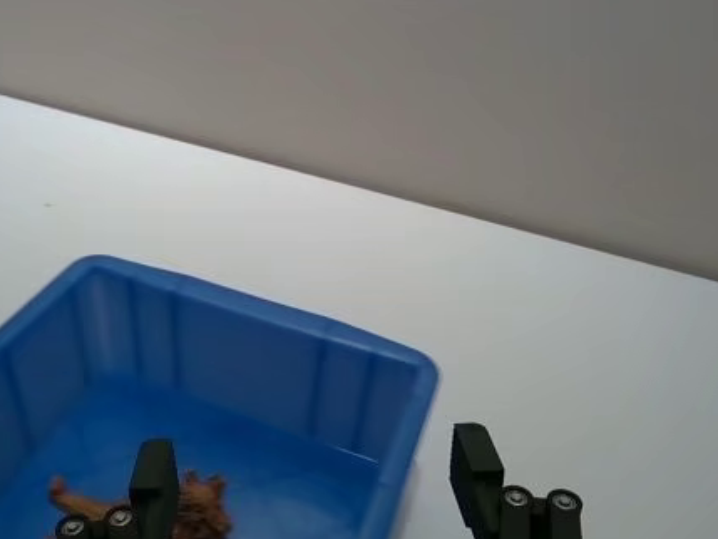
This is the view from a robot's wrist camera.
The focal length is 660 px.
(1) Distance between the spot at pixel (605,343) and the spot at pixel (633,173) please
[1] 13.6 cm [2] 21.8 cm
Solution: 1
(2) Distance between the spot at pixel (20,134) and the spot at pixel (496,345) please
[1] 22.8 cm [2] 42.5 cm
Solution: 2
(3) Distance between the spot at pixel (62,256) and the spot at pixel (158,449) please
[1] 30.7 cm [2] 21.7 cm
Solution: 1
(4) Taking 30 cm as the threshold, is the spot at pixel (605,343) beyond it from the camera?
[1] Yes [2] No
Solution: 1
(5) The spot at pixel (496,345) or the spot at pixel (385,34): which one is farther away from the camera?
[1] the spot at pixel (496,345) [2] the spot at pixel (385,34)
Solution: 2
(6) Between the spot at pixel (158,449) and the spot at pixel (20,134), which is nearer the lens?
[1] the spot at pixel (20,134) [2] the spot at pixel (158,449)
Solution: 2
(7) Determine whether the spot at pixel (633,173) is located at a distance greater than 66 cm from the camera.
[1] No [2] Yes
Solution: 1
